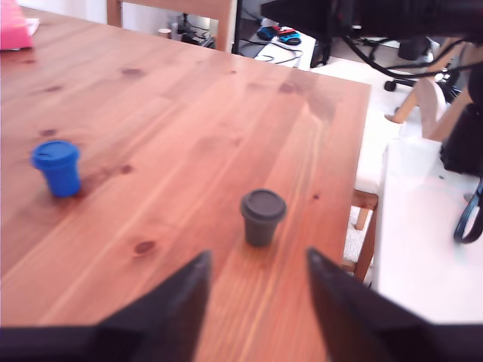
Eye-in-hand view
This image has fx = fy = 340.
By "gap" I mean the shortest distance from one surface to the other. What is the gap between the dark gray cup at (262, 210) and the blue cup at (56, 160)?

Roughly 14 cm

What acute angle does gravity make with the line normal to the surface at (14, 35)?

Roughly 89 degrees

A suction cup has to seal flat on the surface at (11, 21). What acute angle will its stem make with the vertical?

Roughly 2 degrees

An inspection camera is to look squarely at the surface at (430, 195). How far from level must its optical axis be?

Roughly 84 degrees

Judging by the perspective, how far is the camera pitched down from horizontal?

Roughly 40 degrees

